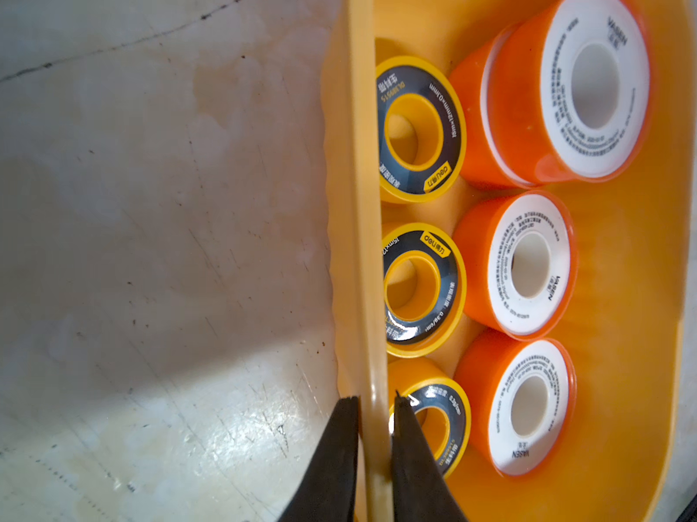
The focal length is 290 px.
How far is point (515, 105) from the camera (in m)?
0.115
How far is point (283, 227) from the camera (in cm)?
11.7
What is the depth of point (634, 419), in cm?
14.9
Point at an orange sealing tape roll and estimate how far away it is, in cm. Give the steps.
Position in the image: (515, 234)
Opposite edges: (508, 197), (529, 339)
Size in the image = √((529 − 508)² + (339 − 197)²) = 144 px
True size ≈ 6.8 cm
Distance from the camera = focal length × true size ÷ size in the image = 290 × 6.8 ÷ 144 = 13.7 cm
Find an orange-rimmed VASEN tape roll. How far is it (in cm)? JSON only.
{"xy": [553, 88], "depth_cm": 11.0}
